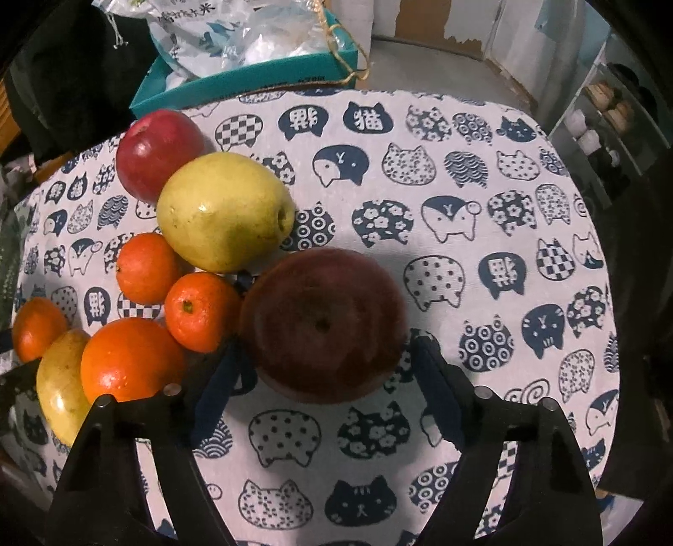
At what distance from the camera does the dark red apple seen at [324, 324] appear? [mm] The camera is separated from the dark red apple seen at [324, 324] by 88 millimetres.
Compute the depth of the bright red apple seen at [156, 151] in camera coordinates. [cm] From the viewpoint of this photo, the bright red apple seen at [156, 151] is 12.4 centimetres away.
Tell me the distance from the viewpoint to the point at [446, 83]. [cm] The point at [446, 83] is at a depth of 82.7 centimetres.
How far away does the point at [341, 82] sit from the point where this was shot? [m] From where the picture was taken, the point at [341, 82] is about 0.306 metres away.
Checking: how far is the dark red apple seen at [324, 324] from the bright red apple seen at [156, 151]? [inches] The straight-line distance between the dark red apple seen at [324, 324] and the bright red apple seen at [156, 151] is 5.7 inches.
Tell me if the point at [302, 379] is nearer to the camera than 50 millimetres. Nope.
